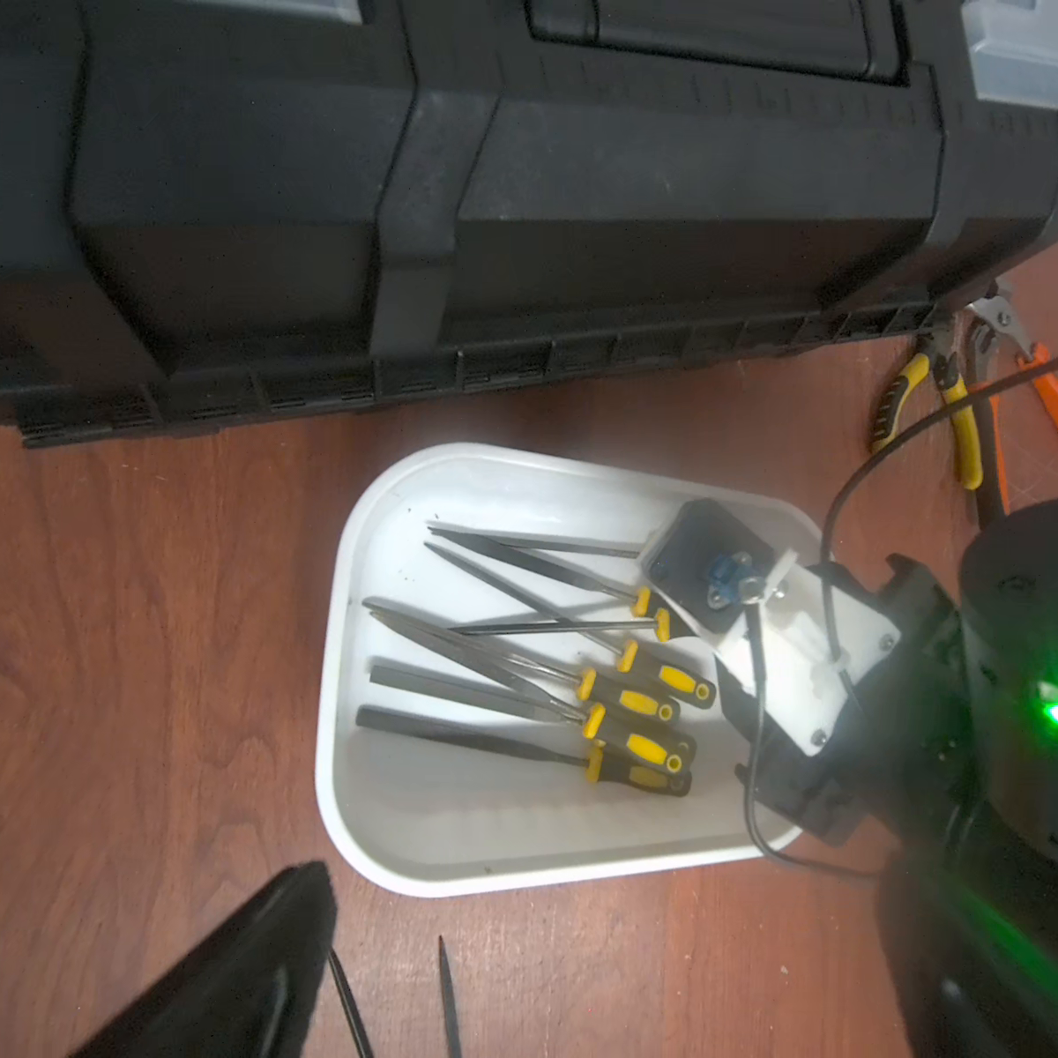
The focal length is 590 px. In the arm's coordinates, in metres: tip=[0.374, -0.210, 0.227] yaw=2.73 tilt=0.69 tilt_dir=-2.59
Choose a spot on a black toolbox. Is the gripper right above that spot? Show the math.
Black toolbox: pixel (126, 214)
Spot straight below the gripper: (424, 693)
Offset right in the image ≈ -0.079 m
Offset up in the image ≈ 0.108 m
Image right, in the arm's axes = (cos(yaw), sin(yaw)) = (cos(2.73), sin(2.73)) = (-0.916, 0.400)
Image up, in the arm's axes = (-sin(yaw), cos(yaw)) = (-0.400, -0.916)
Move = offset right × image right + offset up × image up = -0.079 × (-0.916, 0.400) + 0.108 × (-0.400, -0.916) = (0.029, -0.131) m
New position = tip + move = (0.374, -0.210) + (0.029, -0.131) = (0.403, -0.341) m
Distance to move = √(0.029² + (-0.131)²) = 0.134 m
Lined up (within 0.02 m)? 0.134 ≥ 0.02, so no
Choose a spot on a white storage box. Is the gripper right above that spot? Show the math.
White storage box: pixel (443, 821)
Spot straight below the gripper: (424, 693)
Offset right in the image ≈ 0.007 m
Offset up in the image ≈ -0.051 m
Image right, in the arm's axes = (cos(yaw), sin(yaw)) = (cos(2.73), sin(2.73)) = (-0.916, 0.400)
Image up, in the arm's axes = (-sin(yaw), cos(yaw)) = (-0.400, -0.916)
Move = offset right × image right + offset up × image up = 0.007 × (-0.916, 0.400) + (-0.051) × (-0.400, -0.916) = (0.014, 0.050) m
New position = tip + move = (0.374, -0.210) + (0.014, 0.050) = (0.388, -0.160) m
Distance to move = √(0.014² + 0.050²) = 0.052 m
Lined up (within 0.02 m)? 0.052 ≥ 0.02, so no
